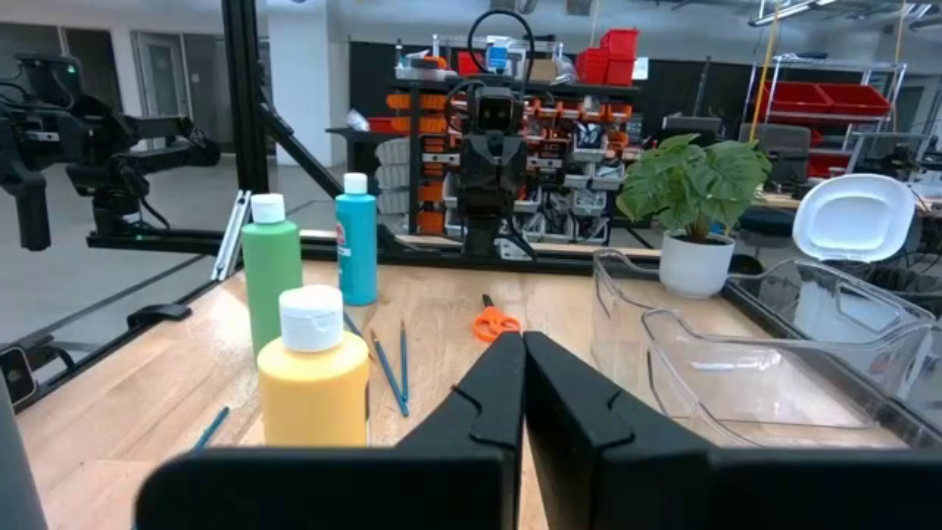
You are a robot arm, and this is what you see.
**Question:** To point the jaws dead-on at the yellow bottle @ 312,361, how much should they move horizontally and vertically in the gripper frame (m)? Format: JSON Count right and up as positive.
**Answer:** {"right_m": -0.082, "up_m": -0.057}

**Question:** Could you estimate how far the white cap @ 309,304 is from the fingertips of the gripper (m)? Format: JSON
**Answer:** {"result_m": 0.133}

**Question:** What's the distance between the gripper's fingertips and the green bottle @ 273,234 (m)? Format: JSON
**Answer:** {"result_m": 0.359}

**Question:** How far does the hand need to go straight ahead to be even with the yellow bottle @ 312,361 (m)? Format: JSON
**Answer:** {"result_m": 0.086}

